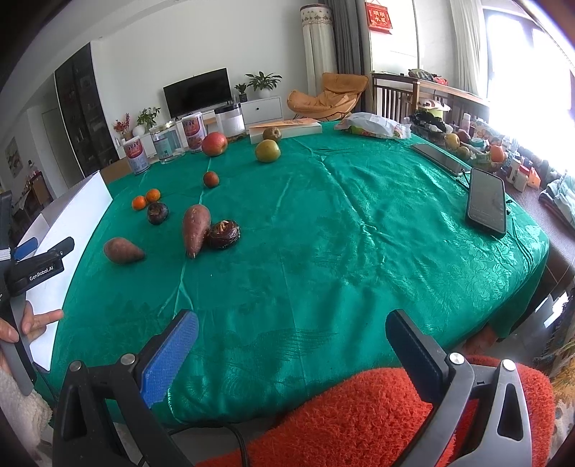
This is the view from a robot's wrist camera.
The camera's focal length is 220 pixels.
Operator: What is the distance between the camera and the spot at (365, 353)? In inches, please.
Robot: 6.4 inches
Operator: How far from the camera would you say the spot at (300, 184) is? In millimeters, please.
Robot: 366 millimeters
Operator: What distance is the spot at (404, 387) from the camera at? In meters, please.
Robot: 0.110 meters
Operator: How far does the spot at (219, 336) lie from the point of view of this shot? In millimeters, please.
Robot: 185 millimeters
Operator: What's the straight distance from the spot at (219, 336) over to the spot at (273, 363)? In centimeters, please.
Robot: 5.7 centimeters
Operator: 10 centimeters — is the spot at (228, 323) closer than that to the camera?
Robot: No
